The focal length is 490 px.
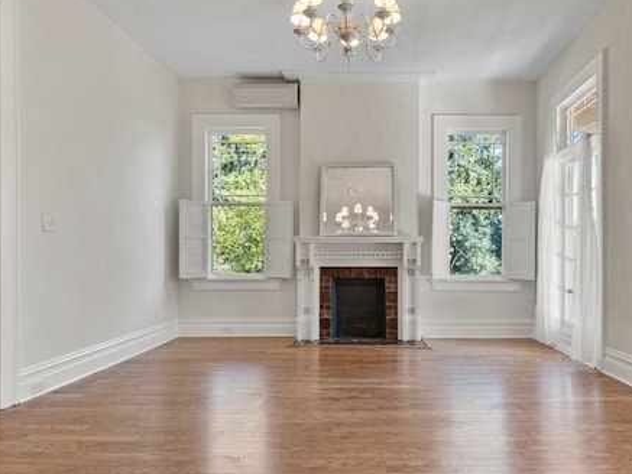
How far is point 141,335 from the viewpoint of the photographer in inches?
195

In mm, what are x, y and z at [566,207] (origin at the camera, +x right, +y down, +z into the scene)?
(2508, -297, 4665)

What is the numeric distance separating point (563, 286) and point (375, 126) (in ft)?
8.90

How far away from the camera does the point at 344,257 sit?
5601 mm

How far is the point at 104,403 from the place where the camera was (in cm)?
317

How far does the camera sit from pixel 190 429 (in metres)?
2.61

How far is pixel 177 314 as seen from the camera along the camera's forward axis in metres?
5.91

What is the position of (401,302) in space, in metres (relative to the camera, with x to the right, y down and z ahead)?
(0.98, 0.76, 5.47)

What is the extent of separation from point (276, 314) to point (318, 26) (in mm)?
3495

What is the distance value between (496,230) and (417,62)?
215 cm

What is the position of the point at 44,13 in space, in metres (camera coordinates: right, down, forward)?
(-1.86, -1.54, 3.63)

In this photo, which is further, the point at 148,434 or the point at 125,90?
the point at 125,90

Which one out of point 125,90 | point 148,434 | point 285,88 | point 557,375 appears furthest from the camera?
point 285,88

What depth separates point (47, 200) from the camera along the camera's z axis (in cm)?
361

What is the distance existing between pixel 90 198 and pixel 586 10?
14.4ft

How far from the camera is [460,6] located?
398 cm

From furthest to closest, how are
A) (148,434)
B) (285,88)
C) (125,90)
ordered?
(285,88) > (125,90) > (148,434)

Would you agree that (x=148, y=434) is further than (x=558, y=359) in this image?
No

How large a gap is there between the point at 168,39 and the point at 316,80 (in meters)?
1.61

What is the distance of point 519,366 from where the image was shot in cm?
395

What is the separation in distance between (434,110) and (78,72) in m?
3.66

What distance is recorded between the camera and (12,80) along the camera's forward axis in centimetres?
328

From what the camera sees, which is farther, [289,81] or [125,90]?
[289,81]
